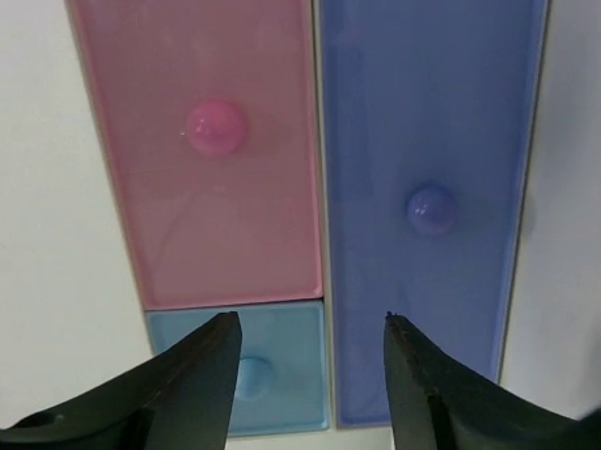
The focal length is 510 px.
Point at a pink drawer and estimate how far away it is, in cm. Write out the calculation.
Position in the image: (197, 32)
Edges: (101, 128), (313, 116)
Size in pixels = sqrt((313 - 101)^2 + (128 - 116)^2) = 212 px
True size: about 7.8 cm
Distance from the camera = focal length * true size / size in pixels = 510 * 7.8 / 212 = 18.8 cm
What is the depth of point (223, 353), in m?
0.126
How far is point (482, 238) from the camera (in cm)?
21.5
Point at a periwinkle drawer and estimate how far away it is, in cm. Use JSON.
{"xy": [432, 37], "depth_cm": 18.1}
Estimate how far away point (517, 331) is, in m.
0.221
